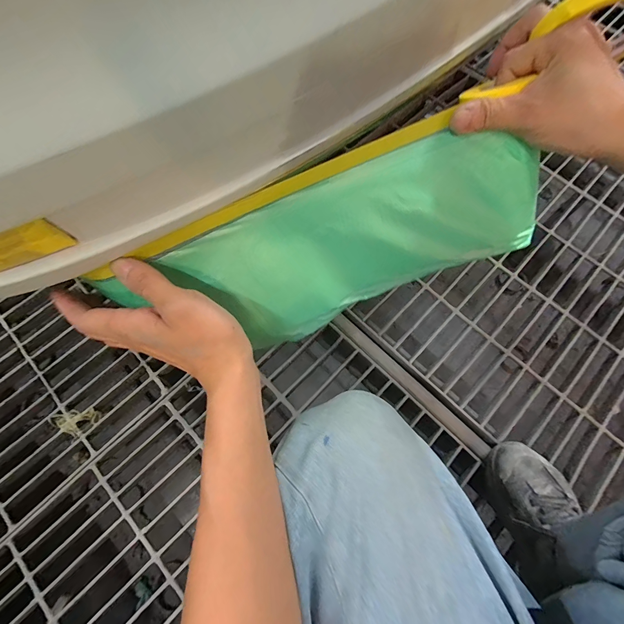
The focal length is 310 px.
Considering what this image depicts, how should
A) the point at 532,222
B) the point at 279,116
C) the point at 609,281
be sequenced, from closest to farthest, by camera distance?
the point at 279,116 → the point at 532,222 → the point at 609,281

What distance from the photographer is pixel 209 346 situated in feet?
0.754

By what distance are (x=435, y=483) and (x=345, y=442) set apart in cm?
9.2

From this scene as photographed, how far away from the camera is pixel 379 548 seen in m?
0.231

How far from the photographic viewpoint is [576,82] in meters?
0.240

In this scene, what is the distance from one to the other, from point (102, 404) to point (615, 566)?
710 mm

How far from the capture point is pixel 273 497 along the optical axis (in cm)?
23.9

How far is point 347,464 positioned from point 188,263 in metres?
0.210

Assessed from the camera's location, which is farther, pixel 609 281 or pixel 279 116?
pixel 609 281

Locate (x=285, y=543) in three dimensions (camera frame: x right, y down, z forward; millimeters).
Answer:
(-19, 169, 230)

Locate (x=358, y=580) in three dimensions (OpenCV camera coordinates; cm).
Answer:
(3.3, 19.0, 22.2)

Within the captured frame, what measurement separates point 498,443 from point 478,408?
338 millimetres

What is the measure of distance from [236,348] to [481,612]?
0.265 m

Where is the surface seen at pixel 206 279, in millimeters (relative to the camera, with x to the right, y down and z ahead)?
(-93, -28, 276)

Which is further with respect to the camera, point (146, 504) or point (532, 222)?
point (146, 504)

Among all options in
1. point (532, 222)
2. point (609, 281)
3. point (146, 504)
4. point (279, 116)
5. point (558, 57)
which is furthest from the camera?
point (146, 504)

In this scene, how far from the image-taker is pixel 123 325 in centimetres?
23.0

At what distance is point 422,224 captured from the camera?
31.1 centimetres

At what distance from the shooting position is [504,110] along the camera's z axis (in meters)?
0.260

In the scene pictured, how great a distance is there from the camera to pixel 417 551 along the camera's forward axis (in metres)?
0.235

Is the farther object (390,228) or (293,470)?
(390,228)

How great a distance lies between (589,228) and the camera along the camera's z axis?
1.030 metres

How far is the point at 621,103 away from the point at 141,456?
0.772m
